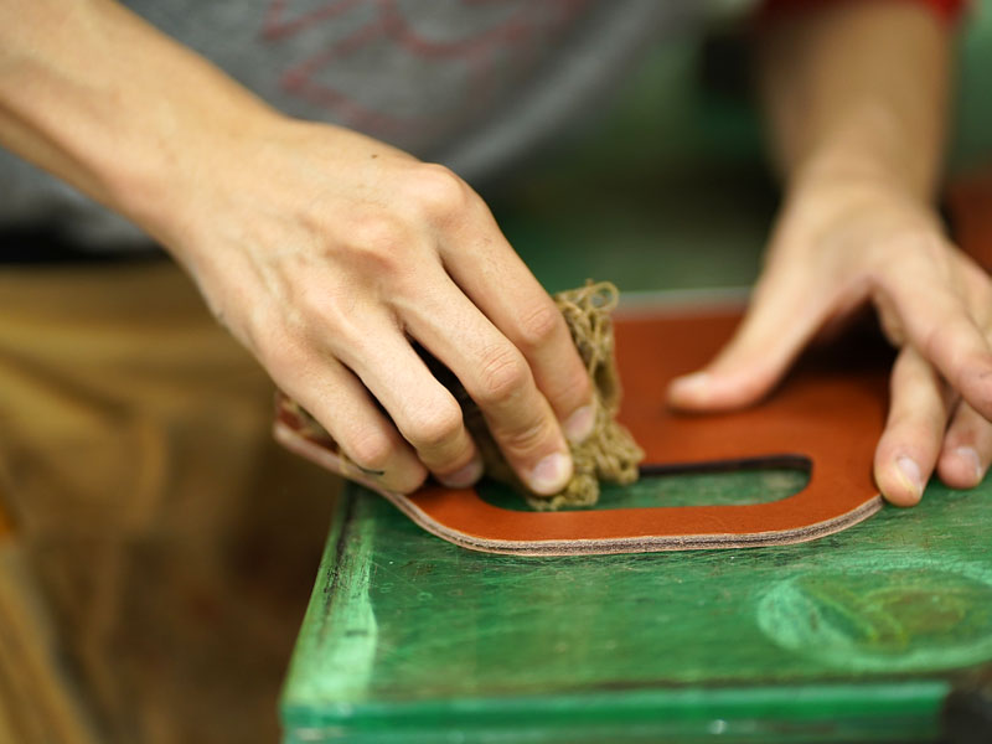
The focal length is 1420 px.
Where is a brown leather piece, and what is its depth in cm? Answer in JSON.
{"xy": [704, 443], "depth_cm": 56.3}
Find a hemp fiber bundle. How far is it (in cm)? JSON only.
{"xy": [606, 432], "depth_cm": 53.2}
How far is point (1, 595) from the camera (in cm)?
68.9
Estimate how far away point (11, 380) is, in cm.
74.3
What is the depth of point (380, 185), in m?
0.49
